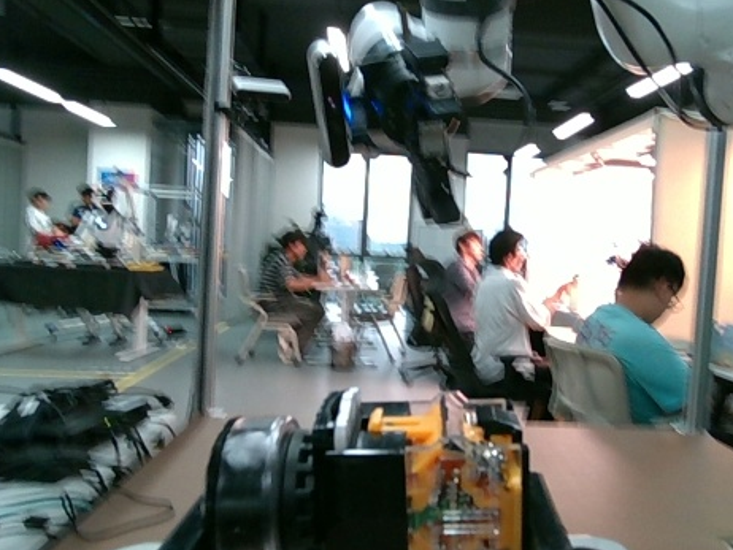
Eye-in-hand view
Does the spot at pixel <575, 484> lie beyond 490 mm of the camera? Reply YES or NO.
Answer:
YES
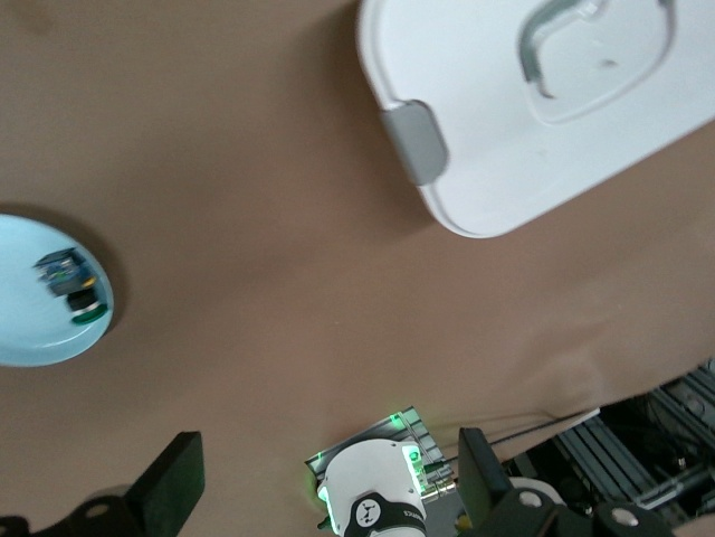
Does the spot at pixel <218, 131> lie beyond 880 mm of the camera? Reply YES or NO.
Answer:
NO
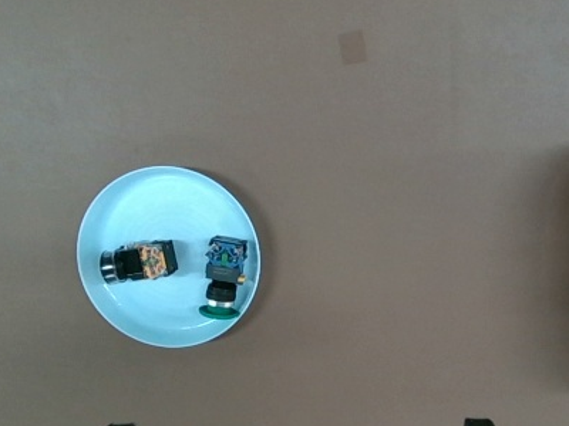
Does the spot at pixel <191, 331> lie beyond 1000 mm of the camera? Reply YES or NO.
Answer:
NO
